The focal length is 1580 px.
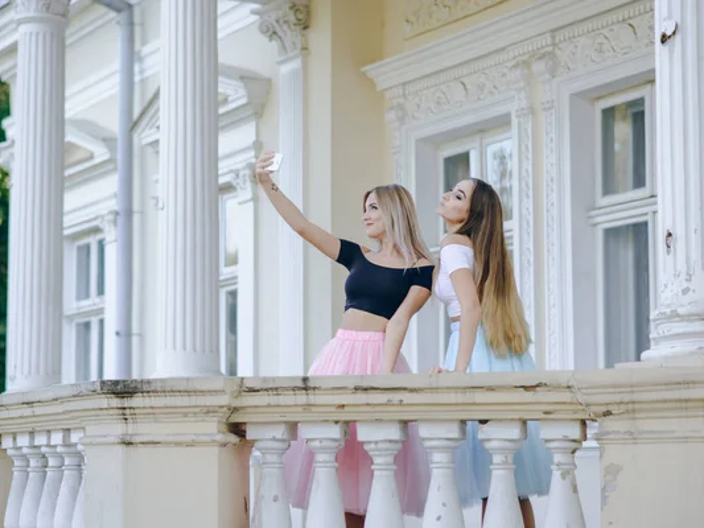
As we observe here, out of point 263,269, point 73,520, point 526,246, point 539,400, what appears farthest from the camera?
point 263,269

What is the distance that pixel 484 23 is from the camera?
31.1 ft

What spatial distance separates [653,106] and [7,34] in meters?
8.05

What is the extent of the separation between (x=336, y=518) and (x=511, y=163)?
223 inches

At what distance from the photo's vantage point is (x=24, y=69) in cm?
1038

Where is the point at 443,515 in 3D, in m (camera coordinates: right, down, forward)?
(0.23, 0.64, 4.02)

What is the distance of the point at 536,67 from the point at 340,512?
5398 mm

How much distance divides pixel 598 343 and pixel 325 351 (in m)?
3.49

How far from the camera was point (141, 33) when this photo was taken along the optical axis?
13000 millimetres

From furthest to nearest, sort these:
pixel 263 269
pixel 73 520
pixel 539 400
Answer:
pixel 263 269
pixel 73 520
pixel 539 400

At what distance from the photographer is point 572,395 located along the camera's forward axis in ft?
12.7

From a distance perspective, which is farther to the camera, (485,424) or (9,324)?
(9,324)

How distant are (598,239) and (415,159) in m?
1.69

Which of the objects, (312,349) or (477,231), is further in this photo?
(312,349)

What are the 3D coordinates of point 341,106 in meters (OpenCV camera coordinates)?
(-0.07, -1.04, 10.36)

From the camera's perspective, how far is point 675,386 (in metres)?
3.75

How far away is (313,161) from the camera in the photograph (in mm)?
10436

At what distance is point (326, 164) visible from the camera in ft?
33.8

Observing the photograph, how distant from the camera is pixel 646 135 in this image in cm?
855

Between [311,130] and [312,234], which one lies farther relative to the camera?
[311,130]

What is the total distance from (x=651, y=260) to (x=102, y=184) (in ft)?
21.0

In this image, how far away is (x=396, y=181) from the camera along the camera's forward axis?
1028 centimetres

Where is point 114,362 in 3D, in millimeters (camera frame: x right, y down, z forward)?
(-1956, 809, 12960)
